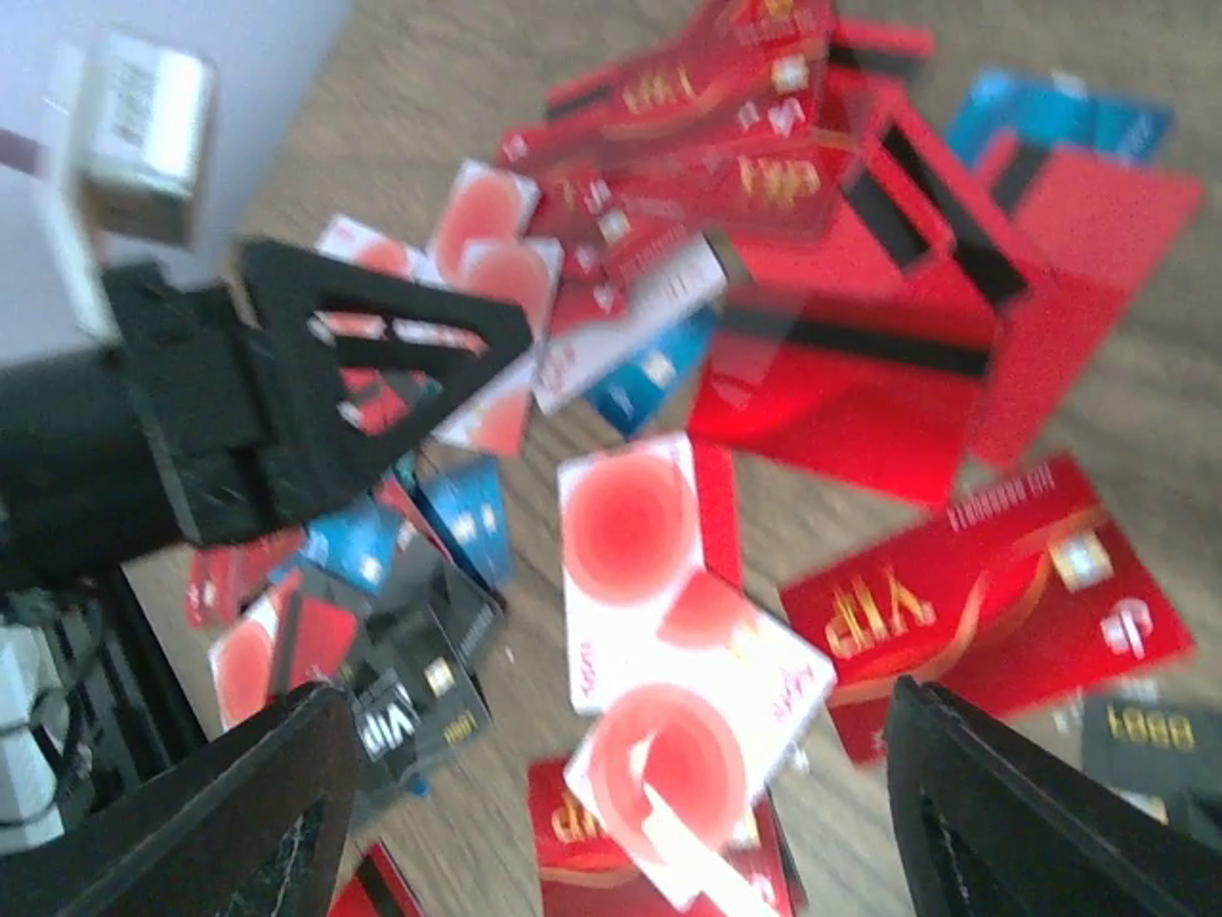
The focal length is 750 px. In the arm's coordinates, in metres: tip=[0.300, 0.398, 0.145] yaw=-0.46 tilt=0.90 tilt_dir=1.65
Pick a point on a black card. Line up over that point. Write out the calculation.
Black card: at (1156, 749)
Where the gripper would land: (880, 708)
Gap right in the picture ≈ 0.060 m
Gap up in the picture ≈ -0.008 m
Picture right, in the arm's axes = (cos(yaw), sin(yaw)) = (cos(-0.46), sin(-0.46)) = (0.896, -0.444)
Picture up, in the arm's axes = (-sin(yaw), cos(yaw)) = (0.444, 0.896)
Move = gap right × picture right + gap up × picture up = 0.060 × (0.896, -0.444) + (-0.008) × (0.444, 0.896) = (0.050, -0.034) m
New position = tip + move = (0.300, 0.398) + (0.050, -0.034) = (0.350, 0.364) m
Length of the move = √(0.050² + (-0.034)²) = 0.060 m
Already lined up (within 0.02 m)? 0.060 ≥ 0.02, so no
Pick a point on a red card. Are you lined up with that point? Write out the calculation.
Red card: at (1016, 600)
Where the gripper would land: (880, 708)
Gap right in the picture ≈ 0.036 m
Gap up in the picture ≈ 0.026 m
Picture right, in the arm's axes = (cos(yaw), sin(yaw)) = (cos(-0.46), sin(-0.46)) = (0.896, -0.444)
Picture up, in the arm's axes = (-sin(yaw), cos(yaw)) = (0.444, 0.896)
Move = gap right × picture right + gap up × picture up = 0.036 × (0.896, -0.444) + 0.026 × (0.444, 0.896) = (0.044, 0.007) m
New position = tip + move = (0.300, 0.398) + (0.044, 0.007) = (0.344, 0.405) m
Length of the move = √(0.044² + 0.007²) = 0.045 m
Lined up (within 0.02 m)? 0.045 ≥ 0.02, so no
